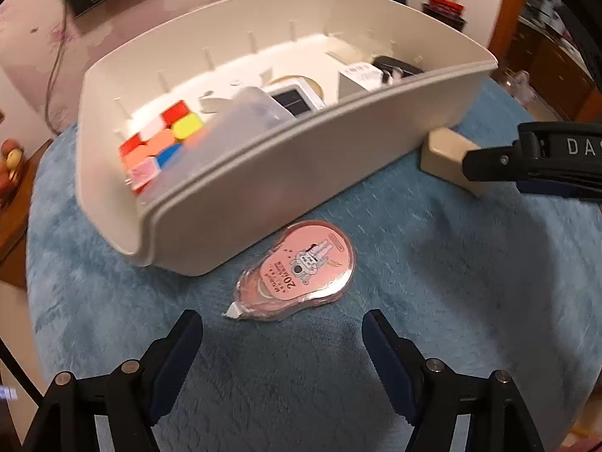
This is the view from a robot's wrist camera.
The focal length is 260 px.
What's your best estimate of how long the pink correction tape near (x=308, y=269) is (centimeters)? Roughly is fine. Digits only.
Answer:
7
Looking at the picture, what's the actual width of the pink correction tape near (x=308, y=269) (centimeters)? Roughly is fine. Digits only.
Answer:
4
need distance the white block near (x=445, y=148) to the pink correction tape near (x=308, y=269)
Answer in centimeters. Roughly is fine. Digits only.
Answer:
14
